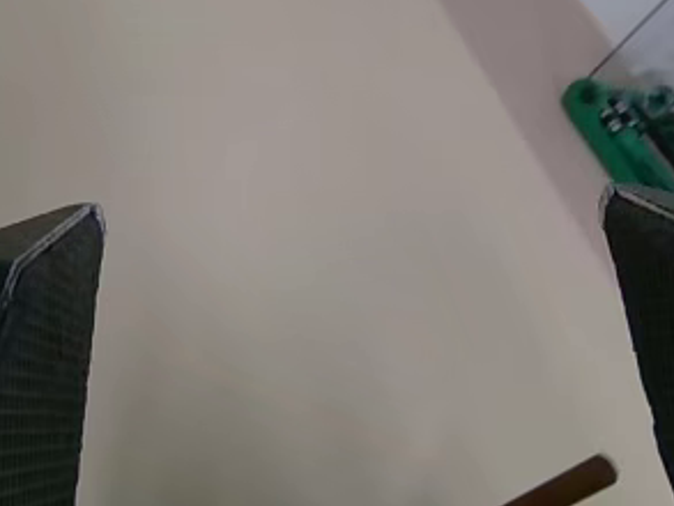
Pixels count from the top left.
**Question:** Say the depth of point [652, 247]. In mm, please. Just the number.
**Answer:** 93

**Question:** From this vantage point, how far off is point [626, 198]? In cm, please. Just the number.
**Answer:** 10

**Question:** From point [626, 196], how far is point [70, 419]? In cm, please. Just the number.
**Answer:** 6

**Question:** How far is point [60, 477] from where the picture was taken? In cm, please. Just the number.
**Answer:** 8

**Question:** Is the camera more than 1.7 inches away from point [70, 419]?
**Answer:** yes

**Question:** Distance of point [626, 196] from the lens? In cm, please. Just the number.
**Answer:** 10

